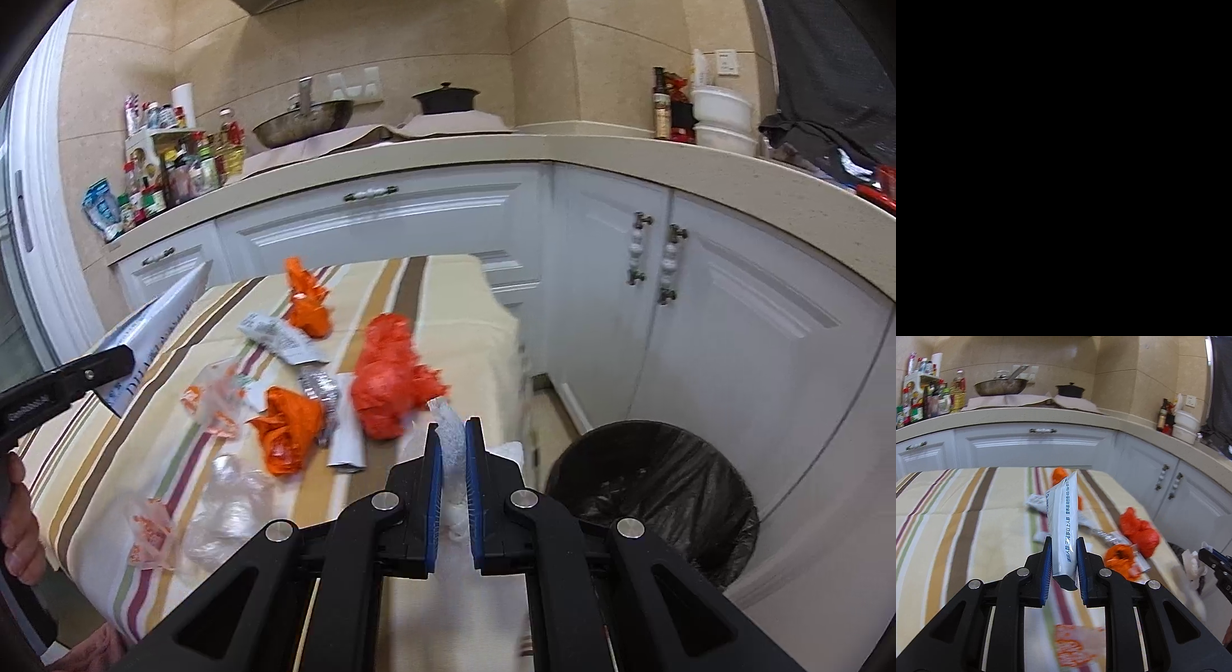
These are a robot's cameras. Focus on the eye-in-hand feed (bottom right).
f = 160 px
The distance from the camera to the striped worktop at (x=935, y=521) minus the distance to the white pouch at (x=1065, y=528) comes out to 11.7cm.
The spot at (x=1140, y=526) sits 24.6cm from the camera.
As for the spot at (x=984, y=414) and the spot at (x=972, y=396), the farther away is the spot at (x=972, y=396).
The nearer to the camera, of the spot at (x=983, y=552) and the spot at (x=1069, y=371), is the spot at (x=983, y=552).
The white pouch at (x=1065, y=528) and the striped worktop at (x=935, y=521) are 27.8cm apart.
Measured from the camera, the spot at (x=997, y=601) is 5.5cm away.
The distance from the camera to the spot at (x=1074, y=485) is 14.6cm.
